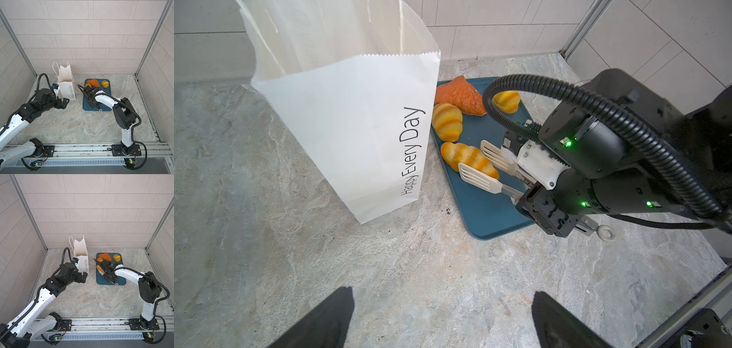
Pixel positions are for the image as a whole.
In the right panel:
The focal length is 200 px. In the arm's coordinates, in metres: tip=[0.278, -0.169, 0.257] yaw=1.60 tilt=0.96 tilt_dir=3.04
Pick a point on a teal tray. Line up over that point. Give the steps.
Teal tray: pixel (482, 211)
Where the gripper would land: (412, 294)
Error right in the image ≈ 0.128 m
Error up in the image ≈ 0.136 m
Image right, in the arm's axes = (cos(yaw), sin(yaw)) = (cos(1.60), sin(1.60)) = (-0.029, 1.000)
Image up, in the arm's axes = (-sin(yaw), cos(yaw)) = (-1.000, -0.029)
Move = error right × image right + error up × image up = 0.128 × (-0.029, 1.000) + 0.136 × (-1.000, -0.029) = (-0.140, 0.124) m
Target = tip + move = (0.278, -0.169) + (-0.140, 0.124) = (0.138, -0.045) m
Distance to move = √((-0.140)² + 0.124²) = 0.187 m
Lined up already (within 0.02 m)? 0.187 ≥ 0.02, so no
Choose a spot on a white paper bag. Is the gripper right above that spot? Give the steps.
White paper bag: pixel (355, 120)
Where the gripper would land: (412, 294)
Error right in the image ≈ -0.065 m
Error up in the image ≈ 0.113 m
Image right, in the arm's axes = (cos(yaw), sin(yaw)) = (cos(1.60), sin(1.60)) = (-0.029, 1.000)
Image up, in the arm's axes = (-sin(yaw), cos(yaw)) = (-1.000, -0.029)
Move = error right × image right + error up × image up = -0.065 × (-0.029, 1.000) + 0.113 × (-1.000, -0.029) = (-0.111, -0.068) m
Target = tip + move = (0.278, -0.169) + (-0.111, -0.068) = (0.167, -0.237) m
Distance to move = √((-0.111)² + (-0.068)²) = 0.130 m
Lined up (within 0.02 m)? 0.130 ≥ 0.02, so no
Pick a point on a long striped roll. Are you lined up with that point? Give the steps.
Long striped roll: pixel (468, 158)
Where the gripper would land: (412, 294)
Error right in the image ≈ 0.087 m
Error up in the image ≈ 0.214 m
Image right, in the arm's axes = (cos(yaw), sin(yaw)) = (cos(1.60), sin(1.60)) = (-0.029, 1.000)
Image up, in the arm's axes = (-sin(yaw), cos(yaw)) = (-1.000, -0.029)
Move = error right × image right + error up × image up = 0.087 × (-0.029, 1.000) + 0.214 × (-1.000, -0.029) = (-0.217, 0.081) m
Target = tip + move = (0.278, -0.169) + (-0.217, 0.081) = (0.061, -0.088) m
Distance to move = √((-0.217)² + 0.081²) = 0.232 m
Lined up (within 0.02 m)? 0.232 ≥ 0.02, so no
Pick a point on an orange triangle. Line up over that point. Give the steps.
Orange triangle: pixel (459, 97)
Where the gripper would land: (412, 294)
Error right in the image ≈ 0.077 m
Error up in the image ≈ 0.376 m
Image right, in the arm's axes = (cos(yaw), sin(yaw)) = (cos(1.60), sin(1.60)) = (-0.029, 1.000)
Image up, in the arm's axes = (-sin(yaw), cos(yaw)) = (-1.000, -0.029)
Move = error right × image right + error up × image up = 0.077 × (-0.029, 1.000) + 0.376 × (-1.000, -0.029) = (-0.378, 0.066) m
Target = tip + move = (0.278, -0.169) + (-0.378, 0.066) = (-0.100, -0.103) m
Distance to move = √((-0.378)² + 0.066²) = 0.384 m
Lined up already (within 0.02 m)? 0.384 ≥ 0.02, so no
